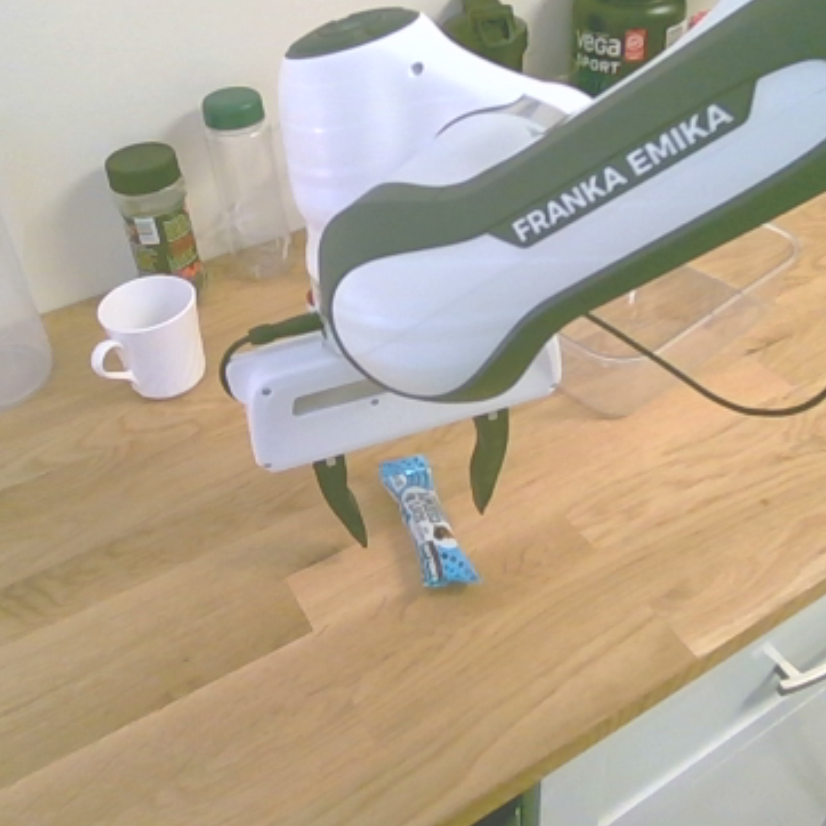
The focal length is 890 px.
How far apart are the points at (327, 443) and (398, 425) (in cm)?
4.5
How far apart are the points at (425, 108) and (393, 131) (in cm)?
1.8
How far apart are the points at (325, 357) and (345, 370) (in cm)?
1.5
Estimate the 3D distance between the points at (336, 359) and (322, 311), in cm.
3.3
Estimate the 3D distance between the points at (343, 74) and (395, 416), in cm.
22.2
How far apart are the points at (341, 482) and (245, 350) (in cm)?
11.7
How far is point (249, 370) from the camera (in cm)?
51.7
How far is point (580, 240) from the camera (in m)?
0.303
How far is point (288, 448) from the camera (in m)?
0.539
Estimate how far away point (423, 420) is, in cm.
55.6
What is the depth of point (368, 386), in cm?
53.4
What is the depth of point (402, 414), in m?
0.549
